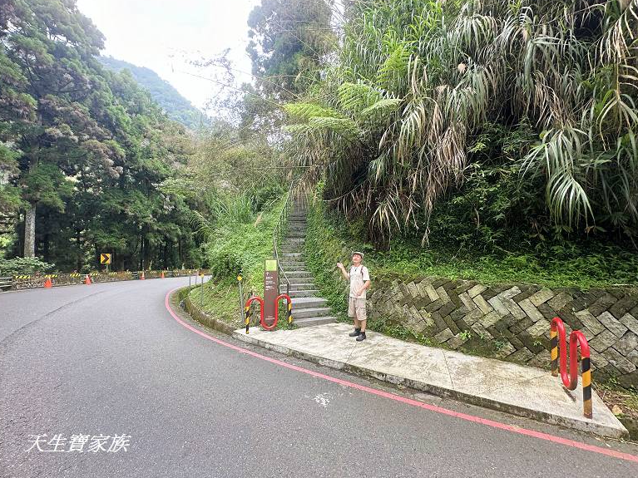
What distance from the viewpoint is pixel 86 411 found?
2971 mm

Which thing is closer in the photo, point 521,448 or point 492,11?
point 521,448

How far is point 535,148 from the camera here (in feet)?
13.9

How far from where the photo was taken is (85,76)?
20.8 m

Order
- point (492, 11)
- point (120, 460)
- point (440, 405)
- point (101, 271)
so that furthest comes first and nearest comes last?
point (101, 271), point (492, 11), point (440, 405), point (120, 460)

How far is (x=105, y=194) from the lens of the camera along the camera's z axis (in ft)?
79.1

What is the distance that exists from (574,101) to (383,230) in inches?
148

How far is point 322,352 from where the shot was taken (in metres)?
4.68

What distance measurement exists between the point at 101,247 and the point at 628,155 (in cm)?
3091

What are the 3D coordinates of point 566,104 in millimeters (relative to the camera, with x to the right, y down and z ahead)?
(3715, -2019, 4409)

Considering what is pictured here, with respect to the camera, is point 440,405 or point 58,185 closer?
point 440,405

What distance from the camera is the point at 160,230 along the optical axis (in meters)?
28.0

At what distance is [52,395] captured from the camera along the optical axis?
10.9 ft

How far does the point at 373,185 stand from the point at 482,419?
469 centimetres

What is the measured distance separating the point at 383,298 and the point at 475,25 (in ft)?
16.7

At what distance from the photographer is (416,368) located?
3.97 meters

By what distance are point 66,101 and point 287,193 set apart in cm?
1973

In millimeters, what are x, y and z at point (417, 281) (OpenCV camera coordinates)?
(1762, 761, 5342)

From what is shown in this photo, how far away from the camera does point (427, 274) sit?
17.6 feet

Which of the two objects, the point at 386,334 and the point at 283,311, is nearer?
the point at 386,334

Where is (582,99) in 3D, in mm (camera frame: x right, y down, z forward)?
(3917, -2075, 4367)

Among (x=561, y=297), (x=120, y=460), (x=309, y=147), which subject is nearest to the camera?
(x=120, y=460)

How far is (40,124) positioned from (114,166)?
4.75m
